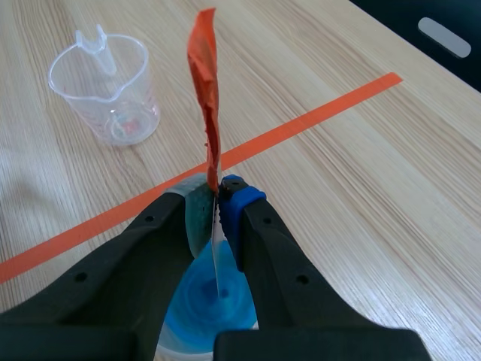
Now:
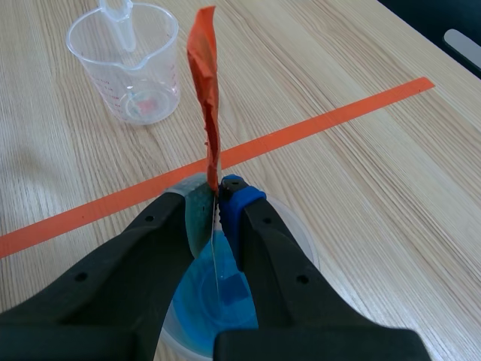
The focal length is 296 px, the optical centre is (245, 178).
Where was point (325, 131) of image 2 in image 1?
[298, 135]
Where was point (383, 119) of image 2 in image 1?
[353, 118]
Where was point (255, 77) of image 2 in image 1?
[231, 89]
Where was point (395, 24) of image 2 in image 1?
[364, 21]
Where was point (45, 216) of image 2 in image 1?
[46, 237]
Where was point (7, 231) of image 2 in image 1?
[13, 254]
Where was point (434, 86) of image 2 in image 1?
[401, 80]
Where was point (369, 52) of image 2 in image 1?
[339, 52]
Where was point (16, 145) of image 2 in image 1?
[14, 175]
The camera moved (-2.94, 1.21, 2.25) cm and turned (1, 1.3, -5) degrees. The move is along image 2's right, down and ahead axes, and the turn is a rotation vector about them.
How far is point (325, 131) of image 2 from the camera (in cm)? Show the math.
Same point in image 1: (298, 135)
Lens distortion: small
Corrected for the turn = (298, 135) rotated by (-1, -1.3, 5) degrees = (294, 145)
Disparity in x = 294 - 325 = -31 px
Pixels from centre = 294 - 245 = 49 px
Depth = (focal length * move right - pixels from centre * move ahead) / disparity = (296 * (-2.94) - 49 * 2.25) / (-31) = (-870.24 - 110.25) / (-31) = -980.49 / (-31) = 31.6 cm
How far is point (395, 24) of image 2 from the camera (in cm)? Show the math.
Same point in image 1: (364, 21)
Lens distortion: small
Corrected for the turn = (364, 21) rotated by (-1, -1.3, 5) degrees = (368, 39)
Disparity in x = 368 - 395 = -27 px
Pixels from centre = 368 - 245 = 123 px
Depth = (focal length * move right - pixels from centre * move ahead) / disparity = (296 * (-2.94) - 123 * 2.25) / (-27) = (-870.24 - 276.75) / (-27) = -1146.99 / (-27) = 42.5 cm
